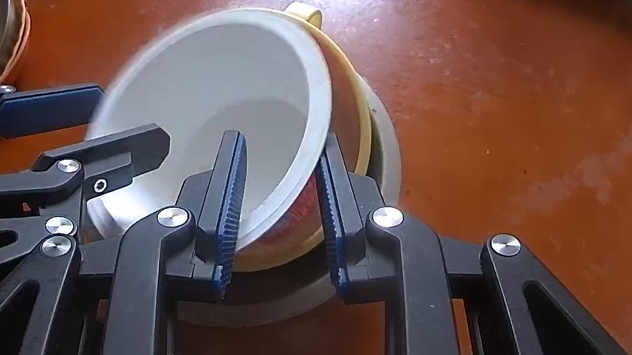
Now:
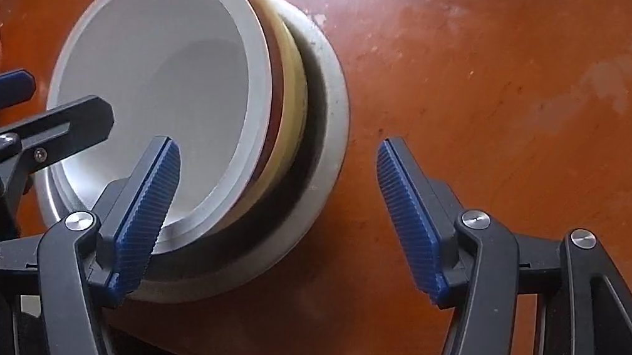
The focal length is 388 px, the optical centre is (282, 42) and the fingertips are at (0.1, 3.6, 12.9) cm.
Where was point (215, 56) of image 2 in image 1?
[274, 113]
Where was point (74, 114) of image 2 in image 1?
[134, 143]
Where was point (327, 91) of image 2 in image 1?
[383, 158]
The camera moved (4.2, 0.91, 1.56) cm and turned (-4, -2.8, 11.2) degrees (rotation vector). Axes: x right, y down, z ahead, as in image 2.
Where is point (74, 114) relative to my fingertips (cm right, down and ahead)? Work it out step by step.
In image 1: (134, 143)
Lens distortion: too large to triangulate
Depth by eye ~ 12.9 cm
Right of the camera ~ -7.8 cm
Down from the camera ~ 2.7 cm
Offset = (right, down, depth) - fingertips = (-7.8, 2.7, 12.9) - (0.1, 3.6, 12.9) = (-7.9, -0.9, 0.0) cm
Between the fingers? no
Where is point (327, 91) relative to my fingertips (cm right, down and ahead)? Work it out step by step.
In image 1: (383, 158)
Lens distortion: too large to triangulate
Depth by eye ~ 13.4 cm
Right of the camera = (x - centre x) * depth / focal length = (327 - 282) * 13.4 / 388 = 1.6 cm
Down from the camera = (y - centre y) * depth / focal length = (91 - 42) * 13.4 / 388 = 1.7 cm
Offset = (right, down, depth) - fingertips = (1.6, 1.7, 13.4) - (0.1, 3.6, 12.9) = (1.5, -1.9, 0.5) cm
Between the fingers? maybe
